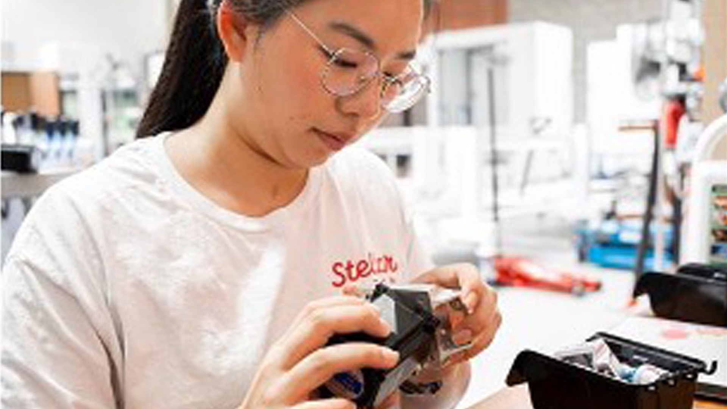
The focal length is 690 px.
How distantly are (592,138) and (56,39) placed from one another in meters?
4.86

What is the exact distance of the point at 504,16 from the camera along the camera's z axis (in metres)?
7.88

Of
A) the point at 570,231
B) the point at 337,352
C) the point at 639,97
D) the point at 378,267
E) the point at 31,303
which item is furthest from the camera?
the point at 570,231

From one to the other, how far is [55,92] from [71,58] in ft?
2.68

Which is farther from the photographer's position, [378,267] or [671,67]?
[671,67]

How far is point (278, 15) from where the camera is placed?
806 millimetres

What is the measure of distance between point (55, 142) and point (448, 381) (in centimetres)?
256

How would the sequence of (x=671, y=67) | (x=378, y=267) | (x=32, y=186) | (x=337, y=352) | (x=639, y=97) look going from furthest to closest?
(x=639, y=97), (x=671, y=67), (x=32, y=186), (x=378, y=267), (x=337, y=352)

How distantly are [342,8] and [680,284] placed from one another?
2.64 feet

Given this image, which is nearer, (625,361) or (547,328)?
(625,361)

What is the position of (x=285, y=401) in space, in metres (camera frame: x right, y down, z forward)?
(-0.07, 0.18, 0.63)

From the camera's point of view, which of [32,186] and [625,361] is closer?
[625,361]

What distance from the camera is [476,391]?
2516mm

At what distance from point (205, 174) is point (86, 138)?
11.1 feet

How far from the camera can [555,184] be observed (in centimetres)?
571

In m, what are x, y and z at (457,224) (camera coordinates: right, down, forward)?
(0.59, 0.13, 4.40)

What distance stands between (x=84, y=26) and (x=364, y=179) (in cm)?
637

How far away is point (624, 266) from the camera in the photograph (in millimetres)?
4688

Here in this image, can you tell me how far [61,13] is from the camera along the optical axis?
6512 mm

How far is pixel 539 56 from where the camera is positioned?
16.5ft

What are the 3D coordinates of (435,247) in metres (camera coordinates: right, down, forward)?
(0.49, 0.29, 4.75)

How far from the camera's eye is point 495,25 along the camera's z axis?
6984mm

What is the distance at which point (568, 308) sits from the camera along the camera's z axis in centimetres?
371
